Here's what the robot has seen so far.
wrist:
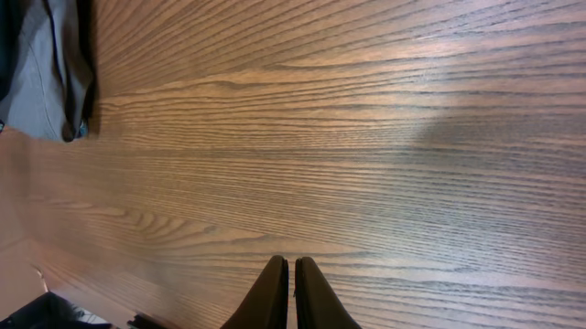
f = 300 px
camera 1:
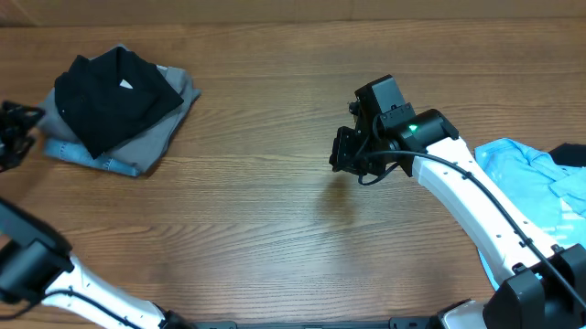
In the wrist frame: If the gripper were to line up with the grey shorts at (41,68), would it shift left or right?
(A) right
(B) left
(B) left
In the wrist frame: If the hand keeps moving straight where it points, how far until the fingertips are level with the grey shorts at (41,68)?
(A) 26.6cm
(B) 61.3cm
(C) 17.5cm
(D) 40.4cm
(A) 26.6cm
